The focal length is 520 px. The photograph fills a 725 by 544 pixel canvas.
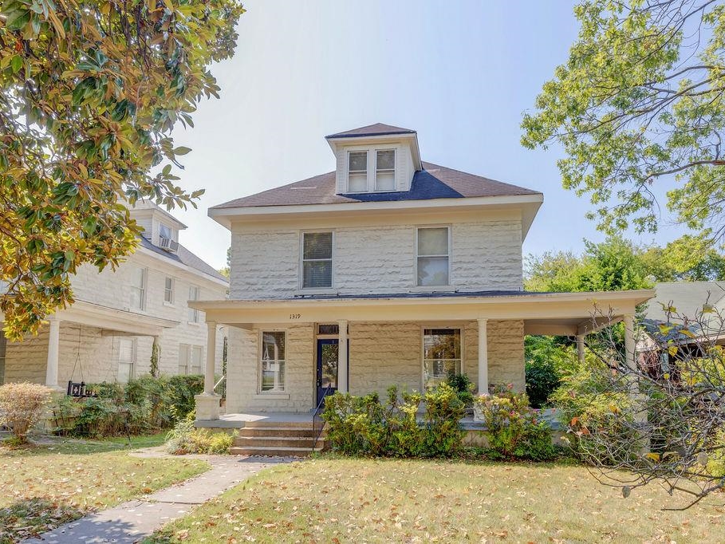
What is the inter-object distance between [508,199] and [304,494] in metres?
9.01

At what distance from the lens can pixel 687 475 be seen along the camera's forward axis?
2861 mm

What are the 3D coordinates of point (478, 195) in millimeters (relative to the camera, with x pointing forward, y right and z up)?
(13610, 3028, 1990)

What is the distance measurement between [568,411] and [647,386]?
8199 millimetres

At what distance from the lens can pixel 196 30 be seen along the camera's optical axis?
5498 millimetres

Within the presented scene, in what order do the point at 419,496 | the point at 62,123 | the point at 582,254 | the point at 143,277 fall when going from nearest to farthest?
1. the point at 62,123
2. the point at 419,496
3. the point at 143,277
4. the point at 582,254

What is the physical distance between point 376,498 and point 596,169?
10524 mm

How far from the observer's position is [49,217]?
16.8 feet

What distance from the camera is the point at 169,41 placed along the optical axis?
4.75 metres

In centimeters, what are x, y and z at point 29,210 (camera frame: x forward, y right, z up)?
(478, -297, 55)

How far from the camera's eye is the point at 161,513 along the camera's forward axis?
6721mm

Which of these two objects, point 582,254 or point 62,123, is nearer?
point 62,123

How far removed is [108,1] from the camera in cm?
491

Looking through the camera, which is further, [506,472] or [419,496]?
[506,472]

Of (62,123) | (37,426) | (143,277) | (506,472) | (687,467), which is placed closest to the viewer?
(687,467)

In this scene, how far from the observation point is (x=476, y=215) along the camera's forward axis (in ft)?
45.9

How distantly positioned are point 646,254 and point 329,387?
3145 centimetres

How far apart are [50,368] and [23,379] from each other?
105 inches

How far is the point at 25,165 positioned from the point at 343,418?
7401 millimetres

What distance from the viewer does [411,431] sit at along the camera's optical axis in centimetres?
1077

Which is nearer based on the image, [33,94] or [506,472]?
[33,94]

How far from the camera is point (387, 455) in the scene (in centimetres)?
1074

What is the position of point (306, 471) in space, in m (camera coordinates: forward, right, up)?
(9.05, -0.96, -3.44)
